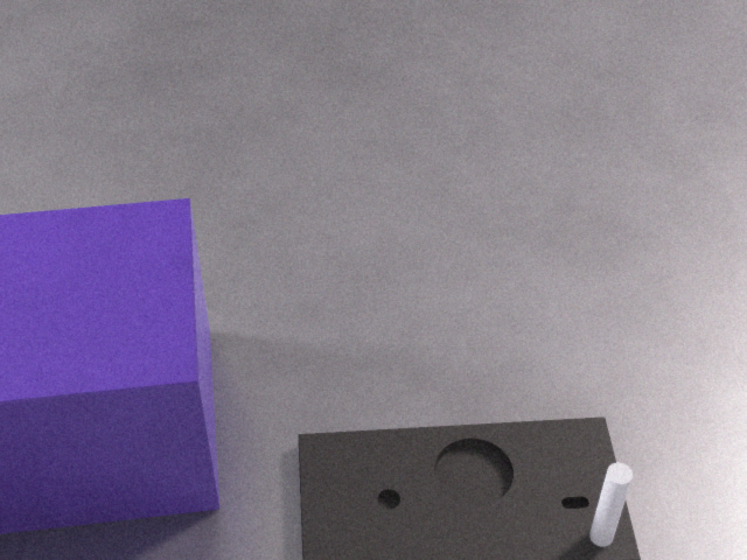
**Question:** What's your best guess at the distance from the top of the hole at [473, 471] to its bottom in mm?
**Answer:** 6 millimeters

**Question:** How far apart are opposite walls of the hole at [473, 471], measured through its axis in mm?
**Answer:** 33 millimeters

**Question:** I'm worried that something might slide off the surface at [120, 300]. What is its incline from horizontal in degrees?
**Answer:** 0°

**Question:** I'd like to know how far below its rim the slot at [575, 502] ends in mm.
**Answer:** 5 millimeters

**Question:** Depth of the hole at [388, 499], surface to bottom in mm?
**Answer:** 5 millimeters

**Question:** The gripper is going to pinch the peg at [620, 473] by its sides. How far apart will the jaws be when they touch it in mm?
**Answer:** 9 millimeters

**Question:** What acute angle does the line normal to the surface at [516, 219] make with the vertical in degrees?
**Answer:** 0°

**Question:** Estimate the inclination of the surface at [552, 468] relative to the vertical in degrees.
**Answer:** 90°

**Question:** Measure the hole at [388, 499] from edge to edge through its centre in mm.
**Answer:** 10 millimeters

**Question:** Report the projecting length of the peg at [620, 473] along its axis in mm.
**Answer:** 46 millimeters

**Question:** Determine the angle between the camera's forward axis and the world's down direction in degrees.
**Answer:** 42°

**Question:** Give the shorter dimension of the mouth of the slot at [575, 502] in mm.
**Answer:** 6 millimeters

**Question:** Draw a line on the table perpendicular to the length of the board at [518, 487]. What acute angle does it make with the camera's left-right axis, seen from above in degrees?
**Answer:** 85°

